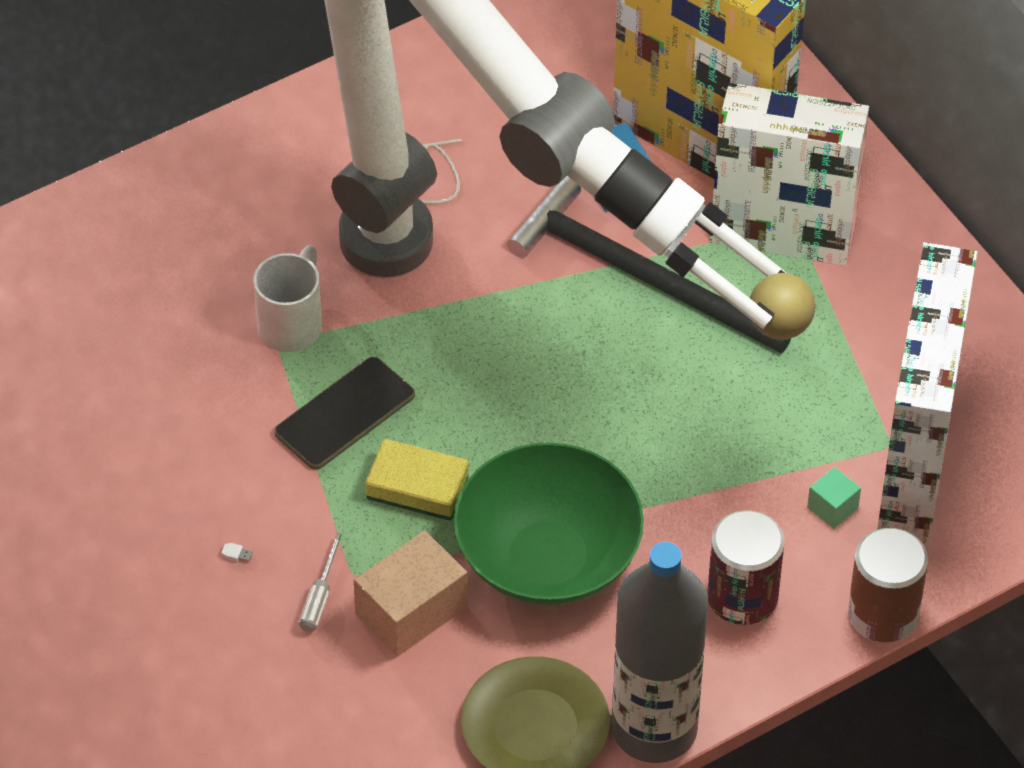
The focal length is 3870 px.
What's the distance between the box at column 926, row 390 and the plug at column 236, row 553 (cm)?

75

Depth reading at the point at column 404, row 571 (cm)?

396

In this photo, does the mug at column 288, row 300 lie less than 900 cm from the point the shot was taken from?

Yes

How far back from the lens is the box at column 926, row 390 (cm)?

386

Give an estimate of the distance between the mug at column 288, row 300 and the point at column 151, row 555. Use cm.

36

